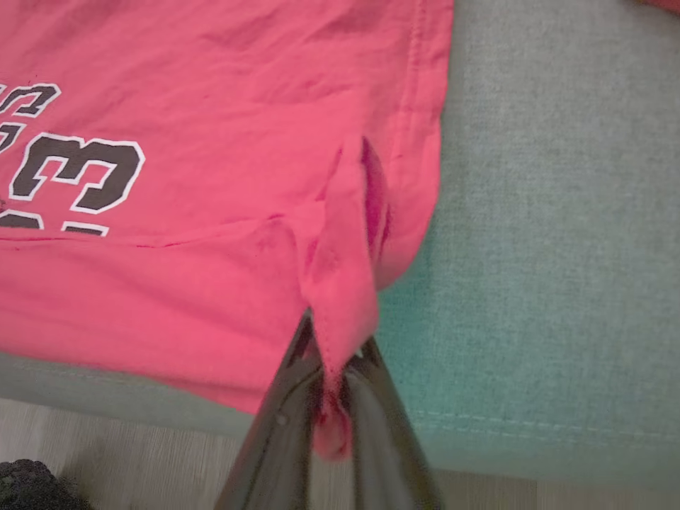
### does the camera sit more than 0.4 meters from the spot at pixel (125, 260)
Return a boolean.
False

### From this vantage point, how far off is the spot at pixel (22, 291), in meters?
Approx. 0.168 meters.

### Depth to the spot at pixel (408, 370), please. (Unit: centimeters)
Approx. 15.5 centimeters.

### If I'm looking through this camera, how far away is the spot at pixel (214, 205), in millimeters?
Approx. 176 millimeters.

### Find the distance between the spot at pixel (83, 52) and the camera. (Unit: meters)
Approx. 0.236 meters.

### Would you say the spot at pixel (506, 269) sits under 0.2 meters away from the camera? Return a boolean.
True

